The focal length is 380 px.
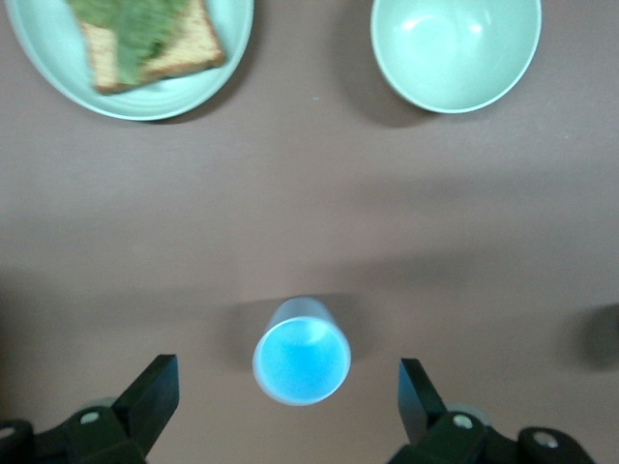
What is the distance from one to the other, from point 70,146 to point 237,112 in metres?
0.163

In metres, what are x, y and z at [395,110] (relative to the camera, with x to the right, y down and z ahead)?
(0.079, -0.120, 0.357)

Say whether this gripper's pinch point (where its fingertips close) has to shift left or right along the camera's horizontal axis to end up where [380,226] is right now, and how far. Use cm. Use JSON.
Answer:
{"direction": "right", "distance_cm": 7.8}

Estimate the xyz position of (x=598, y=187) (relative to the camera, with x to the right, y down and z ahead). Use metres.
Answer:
(0.289, -0.050, 0.375)

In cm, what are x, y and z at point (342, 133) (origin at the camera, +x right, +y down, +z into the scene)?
(2.9, -9.8, 35.9)

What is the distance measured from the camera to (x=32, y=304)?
379mm

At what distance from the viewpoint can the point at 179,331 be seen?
389 millimetres

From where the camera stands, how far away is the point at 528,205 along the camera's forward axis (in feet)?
1.236

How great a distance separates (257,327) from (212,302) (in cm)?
5.4

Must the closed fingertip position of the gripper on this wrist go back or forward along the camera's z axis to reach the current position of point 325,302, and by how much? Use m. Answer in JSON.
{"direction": "forward", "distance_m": 0.225}

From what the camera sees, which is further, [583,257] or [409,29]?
[583,257]

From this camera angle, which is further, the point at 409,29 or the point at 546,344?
the point at 546,344

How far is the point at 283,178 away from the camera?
36.5 centimetres

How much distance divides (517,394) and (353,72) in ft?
1.270

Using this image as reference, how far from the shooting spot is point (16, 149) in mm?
352

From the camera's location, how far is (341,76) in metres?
0.350

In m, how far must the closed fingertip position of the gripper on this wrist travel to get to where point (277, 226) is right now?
0.222

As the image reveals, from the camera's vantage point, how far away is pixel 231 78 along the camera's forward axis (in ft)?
1.140

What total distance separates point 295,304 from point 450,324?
170mm

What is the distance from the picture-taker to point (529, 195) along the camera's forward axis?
1.230 ft

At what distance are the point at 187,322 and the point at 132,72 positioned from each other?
241 mm

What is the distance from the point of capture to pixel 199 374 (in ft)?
1.306

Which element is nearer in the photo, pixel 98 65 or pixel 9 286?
pixel 98 65

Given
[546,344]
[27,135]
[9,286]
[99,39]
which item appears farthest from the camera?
[546,344]

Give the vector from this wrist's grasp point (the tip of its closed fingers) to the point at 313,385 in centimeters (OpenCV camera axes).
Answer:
(1.1, 7.0, 16.7)

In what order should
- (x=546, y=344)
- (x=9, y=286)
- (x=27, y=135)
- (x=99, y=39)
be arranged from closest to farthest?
1. (x=99, y=39)
2. (x=27, y=135)
3. (x=9, y=286)
4. (x=546, y=344)

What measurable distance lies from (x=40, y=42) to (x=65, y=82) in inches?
1.49
